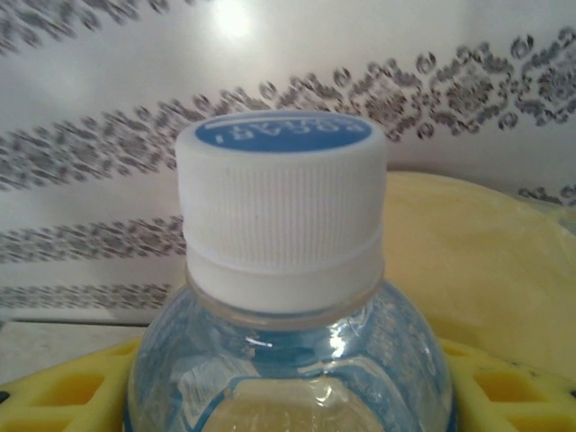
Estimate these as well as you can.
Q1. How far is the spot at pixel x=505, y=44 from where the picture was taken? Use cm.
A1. 23.3 cm

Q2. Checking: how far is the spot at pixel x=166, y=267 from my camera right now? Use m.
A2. 0.492 m

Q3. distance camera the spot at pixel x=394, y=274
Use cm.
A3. 28.9 cm

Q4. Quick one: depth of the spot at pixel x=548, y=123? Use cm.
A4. 26.5 cm

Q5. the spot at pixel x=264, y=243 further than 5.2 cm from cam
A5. yes

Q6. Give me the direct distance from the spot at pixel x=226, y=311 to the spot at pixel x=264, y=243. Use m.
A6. 0.019 m

